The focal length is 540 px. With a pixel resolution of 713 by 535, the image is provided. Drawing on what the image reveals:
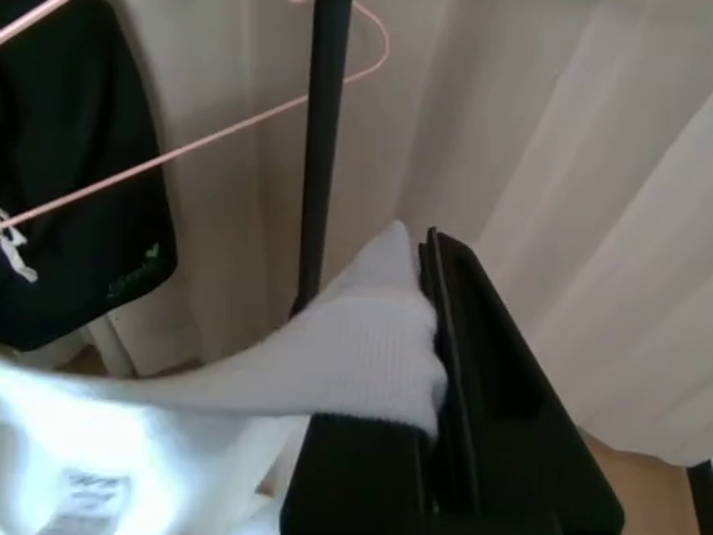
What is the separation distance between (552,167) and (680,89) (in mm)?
156

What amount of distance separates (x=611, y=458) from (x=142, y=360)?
1.15 meters

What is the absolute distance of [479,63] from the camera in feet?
1.76

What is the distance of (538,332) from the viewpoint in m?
0.93

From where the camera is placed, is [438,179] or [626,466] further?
[626,466]

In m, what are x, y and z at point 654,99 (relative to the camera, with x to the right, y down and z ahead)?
(0.304, -0.171, 0.535)

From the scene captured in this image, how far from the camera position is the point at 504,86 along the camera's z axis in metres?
0.55

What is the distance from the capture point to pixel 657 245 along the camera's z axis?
717mm

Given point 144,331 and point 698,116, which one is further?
point 144,331

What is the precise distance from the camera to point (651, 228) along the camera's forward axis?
69.1 centimetres

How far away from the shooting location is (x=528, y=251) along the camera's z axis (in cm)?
76.3

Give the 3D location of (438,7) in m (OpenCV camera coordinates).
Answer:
(0.078, -0.245, 0.506)

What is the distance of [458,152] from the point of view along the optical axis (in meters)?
0.63

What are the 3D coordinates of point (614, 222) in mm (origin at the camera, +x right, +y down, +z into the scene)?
(340, -59, 690)

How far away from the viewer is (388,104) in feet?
1.99

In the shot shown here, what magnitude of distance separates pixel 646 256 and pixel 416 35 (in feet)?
1.51

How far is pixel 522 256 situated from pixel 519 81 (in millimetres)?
300

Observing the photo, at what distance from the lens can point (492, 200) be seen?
69.4 cm

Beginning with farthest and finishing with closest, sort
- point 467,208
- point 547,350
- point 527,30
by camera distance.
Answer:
point 547,350, point 467,208, point 527,30

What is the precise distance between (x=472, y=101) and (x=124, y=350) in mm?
945

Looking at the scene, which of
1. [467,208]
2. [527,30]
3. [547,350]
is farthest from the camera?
[547,350]

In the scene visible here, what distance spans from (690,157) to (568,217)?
0.15 meters
